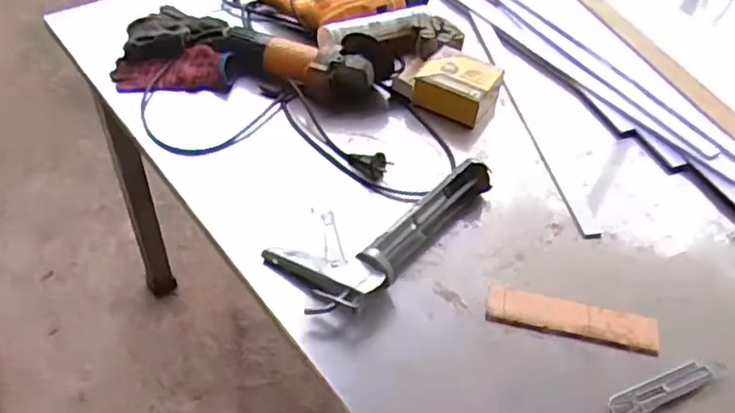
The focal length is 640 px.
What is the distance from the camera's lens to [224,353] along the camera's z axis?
5.029 feet

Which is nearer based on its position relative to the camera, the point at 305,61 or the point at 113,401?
the point at 305,61

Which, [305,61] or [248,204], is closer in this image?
[248,204]

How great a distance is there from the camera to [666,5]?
6.275ft

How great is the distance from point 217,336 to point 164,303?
6.63 inches

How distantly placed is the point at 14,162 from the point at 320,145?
1.427 metres

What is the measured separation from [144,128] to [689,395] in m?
0.777

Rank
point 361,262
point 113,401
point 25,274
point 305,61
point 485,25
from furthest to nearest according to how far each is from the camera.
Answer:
point 25,274 → point 113,401 → point 485,25 → point 305,61 → point 361,262

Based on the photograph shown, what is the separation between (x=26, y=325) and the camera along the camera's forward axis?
1.552 metres

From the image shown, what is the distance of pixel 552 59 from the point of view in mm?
1104

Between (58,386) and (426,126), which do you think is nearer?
(426,126)

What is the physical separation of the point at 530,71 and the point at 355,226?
49.1 centimetres

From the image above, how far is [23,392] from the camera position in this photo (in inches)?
56.52

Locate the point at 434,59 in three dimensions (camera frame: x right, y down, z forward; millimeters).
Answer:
(104, -230, 997)

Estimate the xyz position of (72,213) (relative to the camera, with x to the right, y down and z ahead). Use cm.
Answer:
(-82.2, 2.0, 177.6)

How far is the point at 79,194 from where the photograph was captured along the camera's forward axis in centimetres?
182.0

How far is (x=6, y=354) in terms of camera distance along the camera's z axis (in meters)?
1.492

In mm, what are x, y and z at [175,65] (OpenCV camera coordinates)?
(-306, -224, 1014)

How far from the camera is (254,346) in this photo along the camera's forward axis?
61.25 inches

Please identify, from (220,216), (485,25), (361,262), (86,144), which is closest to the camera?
(361,262)

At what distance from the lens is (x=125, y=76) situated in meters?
0.992

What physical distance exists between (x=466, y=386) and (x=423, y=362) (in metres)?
0.053

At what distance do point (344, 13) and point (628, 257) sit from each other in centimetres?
60.5
